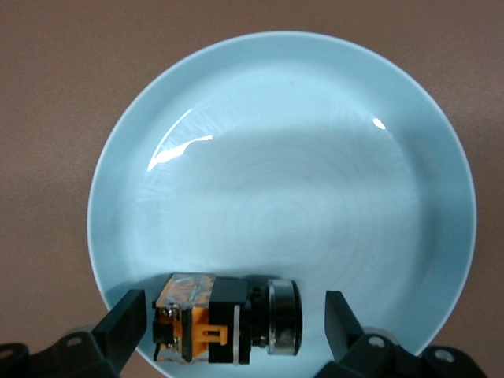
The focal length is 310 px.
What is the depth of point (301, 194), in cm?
15.7
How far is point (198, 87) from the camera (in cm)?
14.5
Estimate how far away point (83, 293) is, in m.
0.167
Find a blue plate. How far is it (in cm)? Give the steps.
Location: (284, 101)
Endpoints: (88, 204), (476, 204)
Size in pixels = 476 - 88 = 388 px
Actual size ~ 18.2 cm
Depth = focal length * actual size / size in pixels = 310 * 18.2 / 388 = 14.5 cm
